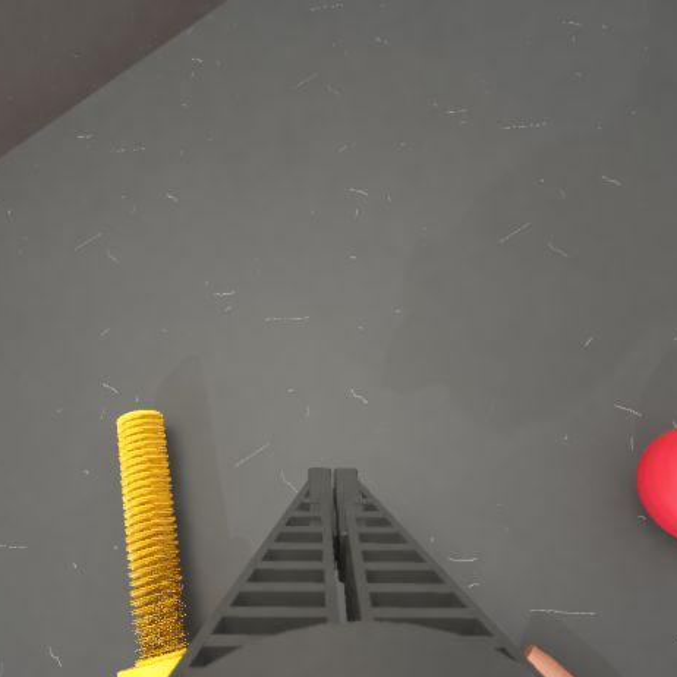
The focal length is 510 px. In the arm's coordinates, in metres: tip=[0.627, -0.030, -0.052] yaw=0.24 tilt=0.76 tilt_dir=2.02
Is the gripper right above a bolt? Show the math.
Bolt: at (150, 556)
Going straight down, the gripper lands at: (346, 505)
Error right in the image ~ -0.071 m
Error up in the image ~ -0.020 m
Image right, in the arm's axes = (cos(yaw), sin(yaw)) = (cos(0.24), sin(0.24)) = (0.971, 0.238)
Image up, in the arm's axes = (-sin(yaw), cos(yaw)) = (-0.238, 0.971)
Move = error right * image right + error up * image up = -0.071 * (0.971, 0.238) + (-0.020) * (-0.238, 0.971) = (-0.064, -0.036) m
Goal = tip + move = (0.627, -0.030) + (-0.064, -0.036) = (0.563, -0.066) m
Length of the move = sqrt((-0.064)**2 + (-0.036)**2) = 0.073 m
Lined up (within 0.02 m)? 0.073 >= 0.02, so no
